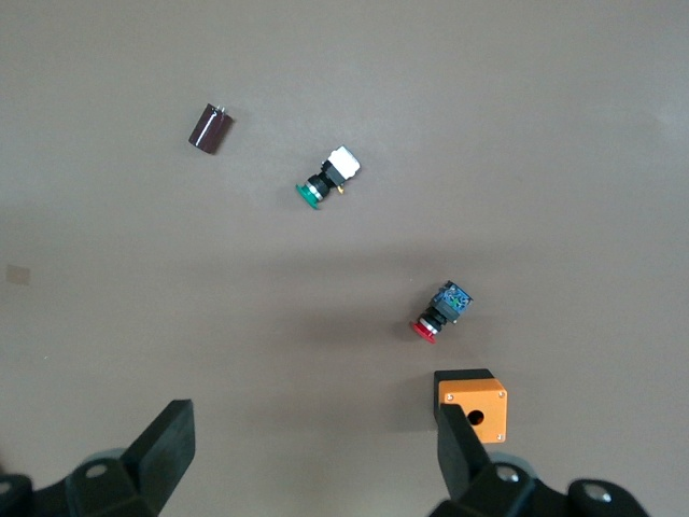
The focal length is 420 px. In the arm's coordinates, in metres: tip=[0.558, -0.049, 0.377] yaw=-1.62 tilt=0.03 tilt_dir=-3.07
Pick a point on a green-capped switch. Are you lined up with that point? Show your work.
Green-capped switch: at (326, 179)
Where the gripper would land: (334, 263)
Offset right in the image ≈ -0.008 m
Offset up in the image ≈ 0.107 m
Image right, in the arm's axes = (cos(yaw), sin(yaw)) = (cos(-1.62), sin(-1.62)) = (-0.049, -0.999)
Image up, in the arm's axes = (-sin(yaw), cos(yaw)) = (0.999, -0.049)
Move = offset right × image right + offset up × image up = -0.008 × (-0.049, -0.999) + 0.107 × (0.999, -0.049) = (0.107, 0.003) m
Target = tip + move = (0.558, -0.049) + (0.107, 0.003) = (0.665, -0.046) m
Distance to move = √(0.107² + 0.003²) = 0.107 m
Lined up (within 0.02 m)? 0.107 ≥ 0.02, so no
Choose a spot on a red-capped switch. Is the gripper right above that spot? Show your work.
Red-capped switch: at (439, 312)
Where the gripper would land: (334, 263)
Offset right in the image ≈ 0.133 m
Offset up in the image ≈ -0.064 m
Image right, in the arm's axes = (cos(yaw), sin(yaw)) = (cos(-1.62), sin(-1.62)) = (-0.049, -0.999)
Image up, in the arm's axes = (-sin(yaw), cos(yaw)) = (0.999, -0.049)
Move = offset right × image right + offset up × image up = 0.133 × (-0.049, -0.999) + (-0.064) × (0.999, -0.049) = (-0.070, -0.130) m
Target = tip + move = (0.558, -0.049) + (-0.070, -0.130) = (0.488, -0.179) m
Distance to move = √((-0.070)² + (-0.130)²) = 0.148 m
Lined up (within 0.02 m)? 0.148 ≥ 0.02, so no
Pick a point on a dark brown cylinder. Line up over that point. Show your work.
Dark brown cylinder: at (211, 129)
Where the gripper would land: (334, 263)
Offset right in the image ≈ -0.141 m
Offset up in the image ≈ 0.166 m
Image right, in the arm's axes = (cos(yaw), sin(yaw)) = (cos(-1.62), sin(-1.62)) = (-0.049, -0.999)
Image up, in the arm's axes = (-sin(yaw), cos(yaw)) = (0.999, -0.049)
Move = offset right × image right + offset up × image up = -0.141 × (-0.049, -0.999) + 0.166 × (0.999, -0.049) = (0.173, 0.133) m
Target = tip + move = (0.558, -0.049) + (0.173, 0.133) = (0.731, 0.084) m
Distance to move = √(0.173² + 0.133²) = 0.218 m
Lined up to begin with (within 0.02 m)? 0.218 ≥ 0.02, so no
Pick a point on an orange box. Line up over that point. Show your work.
Orange box: at (473, 405)
Where the gripper would land: (334, 263)
Offset right in the image ≈ 0.168 m
Offset up in the image ≈ -0.171 m
Image right, in the arm's axes = (cos(yaw), sin(yaw)) = (cos(-1.62), sin(-1.62)) = (-0.049, -0.999)
Image up, in the arm's axes = (-sin(yaw), cos(yaw)) = (0.999, -0.049)
Move = offset right × image right + offset up × image up = 0.168 × (-0.049, -0.999) + (-0.171) × (0.999, -0.049) = (-0.179, -0.159) m
Target = tip + move = (0.558, -0.049) + (-0.179, -0.159) = (0.379, -0.208) m
Distance to move = √((-0.179)² + (-0.159)²) = 0.239 m
Lined up to begin with (within 0.02 m)? 0.239 ≥ 0.02, so no
